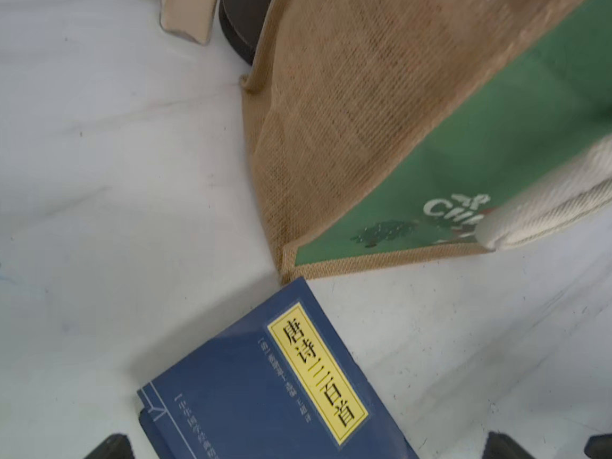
As pictured, are the gripper fingers to the left or the right of the yellow label?
left
Should the bag seen at x=483, y=78 go left or right if it is to be horizontally centred in this photo?
left
The yellow label is the target. Does the bag seen at x=483, y=78 need to go farther from the camera or closer to it to reach it? Answer with one word.
farther
Within the camera frame, is the bag seen at x=483, y=78 situated up or down from the yellow label?
up
